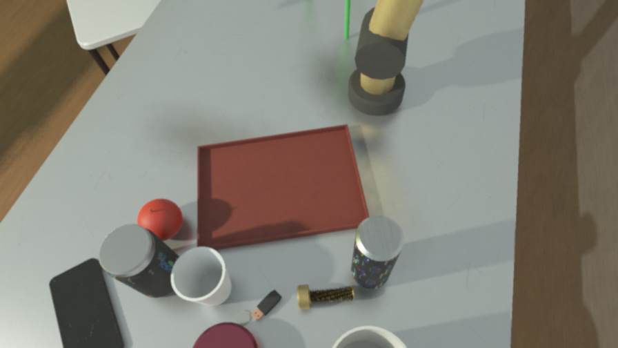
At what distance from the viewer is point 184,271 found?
50.1 centimetres

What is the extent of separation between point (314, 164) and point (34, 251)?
0.444 meters

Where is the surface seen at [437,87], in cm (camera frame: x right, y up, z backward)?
(23.1, 15.5, -70.1)

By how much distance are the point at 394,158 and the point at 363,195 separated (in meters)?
0.093

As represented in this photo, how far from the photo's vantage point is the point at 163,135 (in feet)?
2.232

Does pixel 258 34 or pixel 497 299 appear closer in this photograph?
pixel 497 299

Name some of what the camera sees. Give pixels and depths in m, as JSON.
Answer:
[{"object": "can", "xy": [376, 250], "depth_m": 0.421}, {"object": "cup", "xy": [201, 277], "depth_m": 0.541}, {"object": "bolt", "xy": [322, 295], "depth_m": 0.509}, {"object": "plug", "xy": [267, 304], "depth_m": 0.520}]

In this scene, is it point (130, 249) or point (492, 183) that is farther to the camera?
point (492, 183)

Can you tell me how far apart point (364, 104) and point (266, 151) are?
182 millimetres

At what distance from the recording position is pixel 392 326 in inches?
19.97

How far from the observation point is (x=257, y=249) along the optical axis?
1.866ft

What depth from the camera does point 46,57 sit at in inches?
80.03

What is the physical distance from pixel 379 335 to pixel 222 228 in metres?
0.273

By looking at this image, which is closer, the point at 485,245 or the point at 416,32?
the point at 485,245

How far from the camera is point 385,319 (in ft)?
1.681

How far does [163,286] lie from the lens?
51.2 centimetres

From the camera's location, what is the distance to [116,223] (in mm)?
601

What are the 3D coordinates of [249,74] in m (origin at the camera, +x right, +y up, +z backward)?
(-0.113, 0.188, -0.741)
